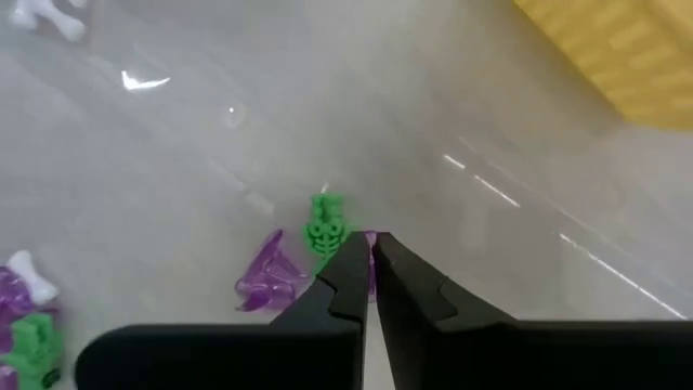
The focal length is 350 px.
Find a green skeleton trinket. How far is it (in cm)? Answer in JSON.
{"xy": [323, 223], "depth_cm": 12.8}
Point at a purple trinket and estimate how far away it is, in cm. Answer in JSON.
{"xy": [272, 275], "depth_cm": 13.5}
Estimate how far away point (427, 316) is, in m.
0.062
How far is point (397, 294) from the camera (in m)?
0.079
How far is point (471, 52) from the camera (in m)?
0.125
